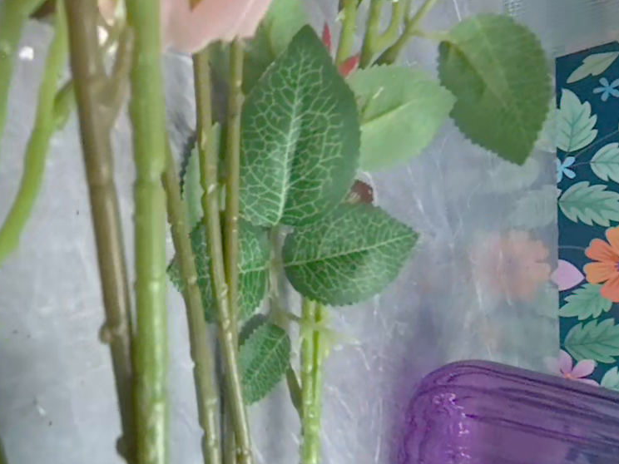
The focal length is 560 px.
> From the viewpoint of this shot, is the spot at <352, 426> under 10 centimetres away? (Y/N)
N.
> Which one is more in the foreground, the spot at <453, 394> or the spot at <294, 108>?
spot at <294, 108>
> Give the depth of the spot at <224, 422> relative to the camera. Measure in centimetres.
15.7
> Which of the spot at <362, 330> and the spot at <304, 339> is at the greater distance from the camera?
spot at <362, 330>
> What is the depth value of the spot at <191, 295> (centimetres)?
14.5
